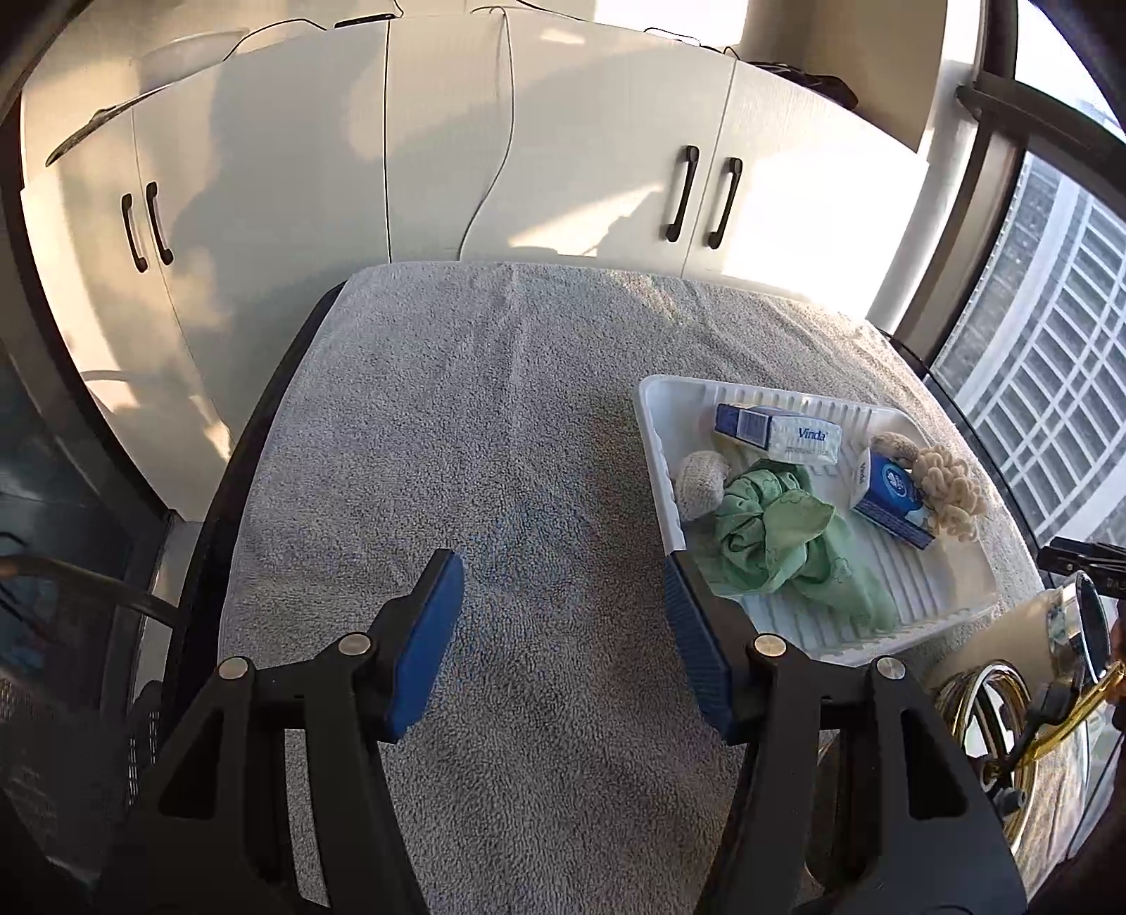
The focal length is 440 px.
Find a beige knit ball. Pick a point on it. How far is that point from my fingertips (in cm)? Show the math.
Where the fingertips would meet: at (558, 562), depth ≈ 13.1 cm
Beige knit ball: at (700, 482), depth ≈ 21.3 cm
Ahead = object depth - fingertip depth = 21.3 - 13.1 = 8.2 cm
Right of the fingertips ≈ 7.2 cm
Down from the fingertips ≈ -1.8 cm
Distance = √(ahead² + right² + down²) = √(8.2² + 7.2² + (-1.8)²) = 11.1 cm
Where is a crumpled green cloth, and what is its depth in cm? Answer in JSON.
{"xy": [781, 542], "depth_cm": 17.2}
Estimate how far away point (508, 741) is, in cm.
14.8
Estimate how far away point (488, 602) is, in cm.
18.7
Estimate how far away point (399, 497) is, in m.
0.222
